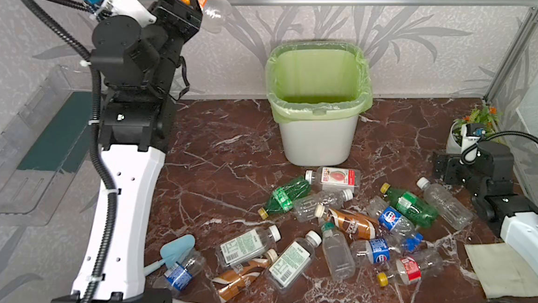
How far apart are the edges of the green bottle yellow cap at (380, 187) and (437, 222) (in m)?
0.171
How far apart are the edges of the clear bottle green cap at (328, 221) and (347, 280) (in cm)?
14.5
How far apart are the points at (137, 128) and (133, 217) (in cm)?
11.1
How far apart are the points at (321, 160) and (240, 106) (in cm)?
39.0
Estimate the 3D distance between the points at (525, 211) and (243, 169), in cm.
74.5
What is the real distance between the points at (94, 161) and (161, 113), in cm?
9.7
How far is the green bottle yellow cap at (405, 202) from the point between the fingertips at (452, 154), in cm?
17.5
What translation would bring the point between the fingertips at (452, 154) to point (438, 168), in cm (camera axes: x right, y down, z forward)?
-6.2, 2.6, -7.4
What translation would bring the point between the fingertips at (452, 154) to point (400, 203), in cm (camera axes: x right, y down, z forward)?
-11.8, 13.4, 5.3
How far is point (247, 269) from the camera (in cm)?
80.4
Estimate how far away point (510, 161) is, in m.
0.629
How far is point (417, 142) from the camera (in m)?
1.113
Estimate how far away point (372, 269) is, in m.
0.857
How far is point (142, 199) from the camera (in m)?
0.427
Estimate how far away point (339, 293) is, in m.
0.821
